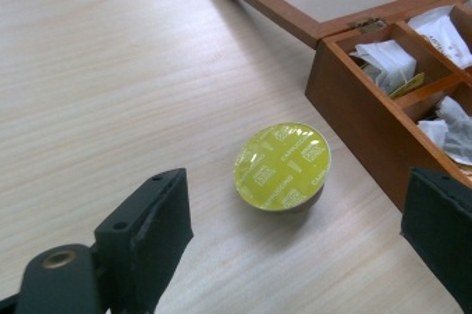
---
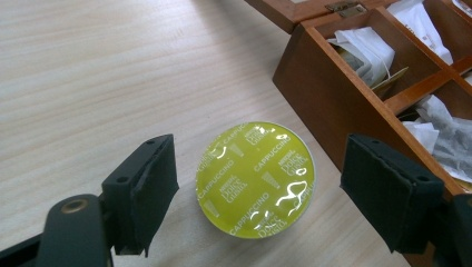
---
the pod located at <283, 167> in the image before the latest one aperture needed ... 5.2 centimetres
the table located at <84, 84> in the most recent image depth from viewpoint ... 15.0 centimetres
